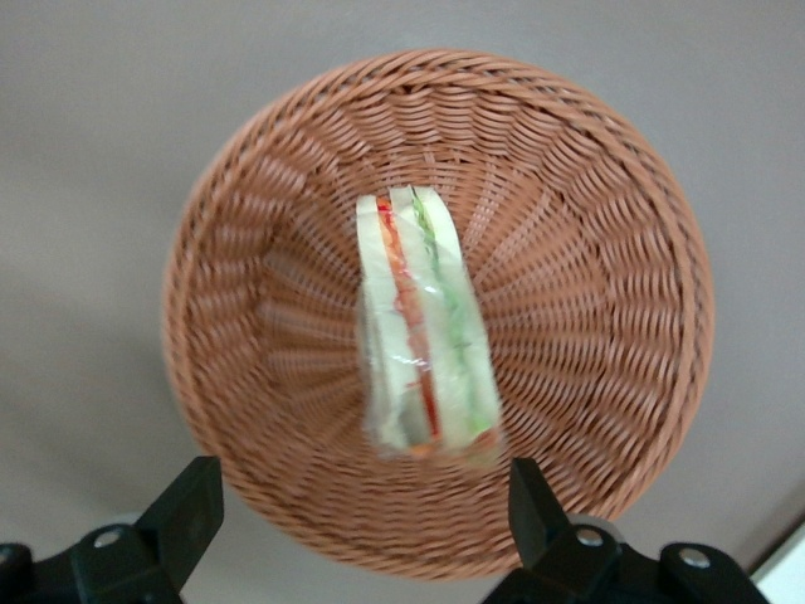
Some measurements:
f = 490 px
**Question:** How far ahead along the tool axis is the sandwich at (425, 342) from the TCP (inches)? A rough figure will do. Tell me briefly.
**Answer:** Around 2 inches forward.

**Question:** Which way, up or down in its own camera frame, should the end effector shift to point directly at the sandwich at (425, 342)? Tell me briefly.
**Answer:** Looks like up.

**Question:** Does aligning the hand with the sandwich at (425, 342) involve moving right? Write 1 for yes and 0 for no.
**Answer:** 1

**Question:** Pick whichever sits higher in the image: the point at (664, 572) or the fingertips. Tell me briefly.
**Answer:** In the image, the fingertips appear higher than the point at (664, 572).

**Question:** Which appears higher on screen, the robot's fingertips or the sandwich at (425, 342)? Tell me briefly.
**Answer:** In the image, the sandwich at (425, 342) appears higher than the robot's fingertips.

